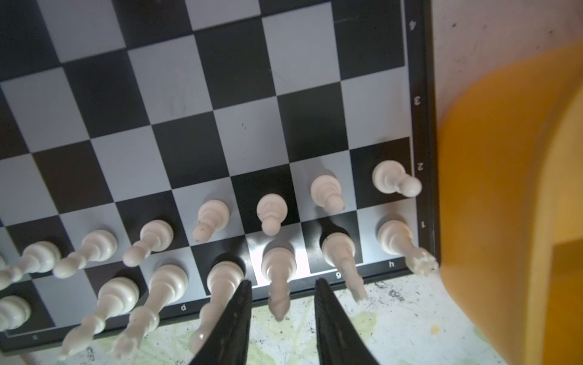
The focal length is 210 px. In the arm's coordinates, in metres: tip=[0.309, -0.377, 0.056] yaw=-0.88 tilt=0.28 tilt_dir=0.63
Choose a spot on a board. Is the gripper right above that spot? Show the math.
Board: pixel (167, 105)
Spot straight below the gripper: (282, 294)
Error right in the picture ≈ -0.056 m
Error up in the picture ≈ 0.080 m
Picture right, in the arm's axes = (cos(yaw), sin(yaw)) = (cos(-0.88), sin(-0.88)) = (0.637, -0.771)
Picture up, in the arm's axes = (-sin(yaw), cos(yaw)) = (0.771, 0.637)
Move = error right × picture right + error up × picture up = -0.056 × (0.637, -0.771) + 0.080 × (0.771, 0.637) = (0.026, 0.094) m
Goal = tip + move = (0.309, -0.377) + (0.026, 0.094) = (0.335, -0.283) m
Distance to move = √(0.026² + 0.094²) = 0.098 m
Lined up (within 0.02 m)? 0.098 ≥ 0.02, so no
